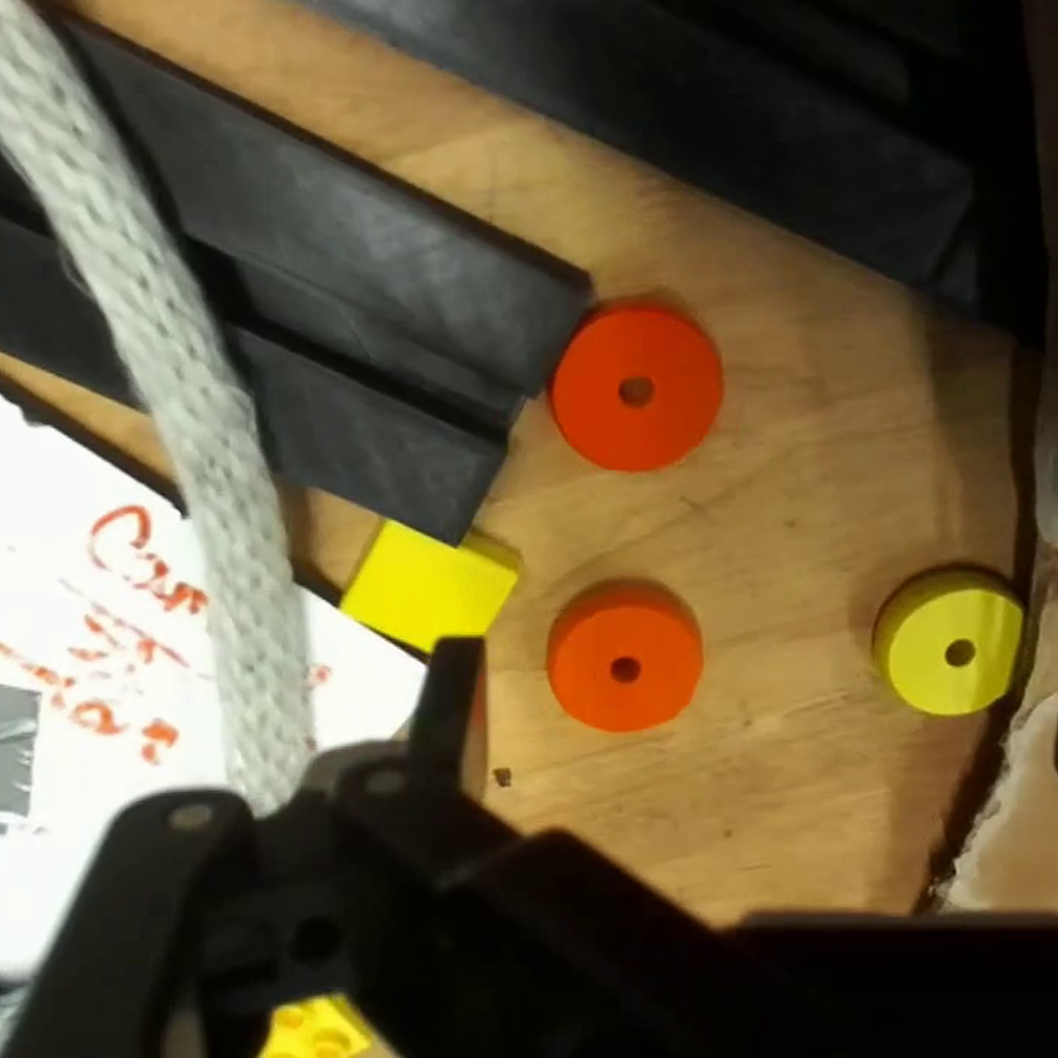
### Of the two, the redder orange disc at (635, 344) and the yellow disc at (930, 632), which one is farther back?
The yellow disc

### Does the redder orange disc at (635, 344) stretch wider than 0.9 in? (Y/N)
Y

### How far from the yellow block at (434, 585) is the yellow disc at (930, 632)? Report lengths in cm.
11.6 cm

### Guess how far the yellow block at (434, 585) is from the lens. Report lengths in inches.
9.4 in

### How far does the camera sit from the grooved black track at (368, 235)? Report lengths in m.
0.205 m

